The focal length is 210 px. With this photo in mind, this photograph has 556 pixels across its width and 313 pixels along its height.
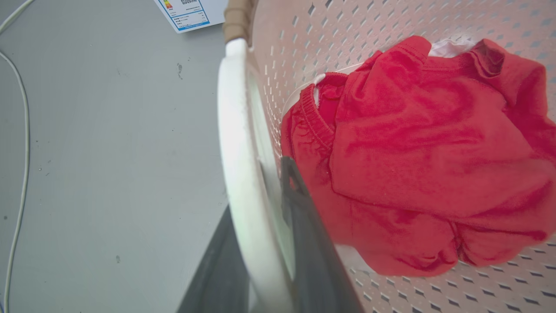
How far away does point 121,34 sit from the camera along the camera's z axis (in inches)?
20.54

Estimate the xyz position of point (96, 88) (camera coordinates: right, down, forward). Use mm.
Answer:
(-433, -149, 499)

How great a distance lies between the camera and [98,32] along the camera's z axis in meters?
0.530

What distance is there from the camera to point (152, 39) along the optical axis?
19.96 inches

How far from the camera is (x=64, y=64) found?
0.522 meters

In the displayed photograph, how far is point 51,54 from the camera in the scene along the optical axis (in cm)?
53.1

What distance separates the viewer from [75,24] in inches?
21.34

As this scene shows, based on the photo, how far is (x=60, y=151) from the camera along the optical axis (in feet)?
1.551

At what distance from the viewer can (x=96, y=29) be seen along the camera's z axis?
0.532 metres

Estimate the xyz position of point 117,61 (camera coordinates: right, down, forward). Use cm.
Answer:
(-38.9, -21.9, 50.9)

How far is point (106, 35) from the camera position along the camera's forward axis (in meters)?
0.526

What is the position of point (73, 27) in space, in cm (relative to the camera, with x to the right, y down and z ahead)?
(-54.6, -33.2, 54.1)
